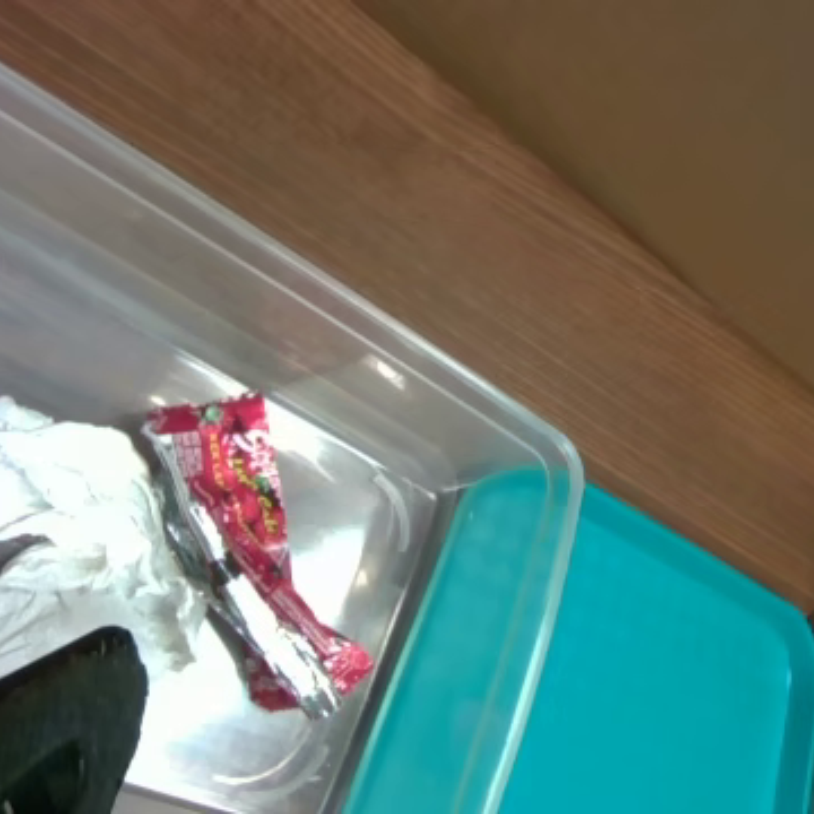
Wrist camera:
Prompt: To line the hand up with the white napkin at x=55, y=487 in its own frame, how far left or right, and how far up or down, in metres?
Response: 0.162 m to the left, 0.072 m down

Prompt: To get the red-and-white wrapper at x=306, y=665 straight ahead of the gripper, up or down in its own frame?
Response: down

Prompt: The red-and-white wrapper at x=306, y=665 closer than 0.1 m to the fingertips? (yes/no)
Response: no

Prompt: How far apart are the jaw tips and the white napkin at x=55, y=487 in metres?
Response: 0.237 m

